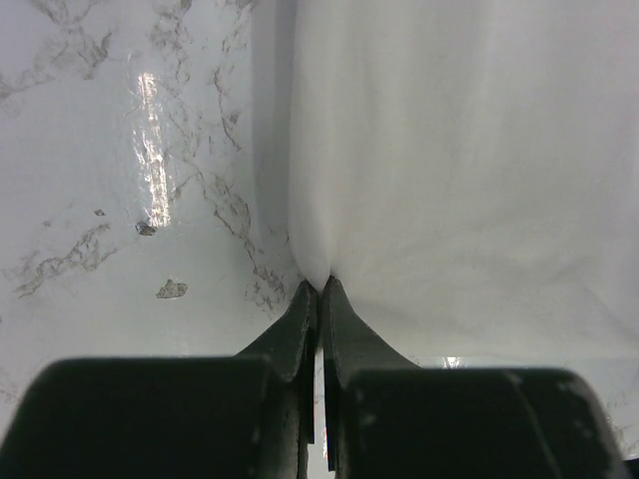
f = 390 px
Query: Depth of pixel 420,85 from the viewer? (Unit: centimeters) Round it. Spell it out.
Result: Thirteen centimetres
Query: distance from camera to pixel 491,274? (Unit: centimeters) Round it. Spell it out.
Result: Sixteen centimetres
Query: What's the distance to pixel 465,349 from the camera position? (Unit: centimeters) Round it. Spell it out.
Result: Eighteen centimetres
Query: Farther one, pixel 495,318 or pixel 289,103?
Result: Pixel 495,318
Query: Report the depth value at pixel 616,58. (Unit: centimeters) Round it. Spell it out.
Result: Fourteen centimetres
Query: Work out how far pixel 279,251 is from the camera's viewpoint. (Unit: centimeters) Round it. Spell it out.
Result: Fourteen centimetres
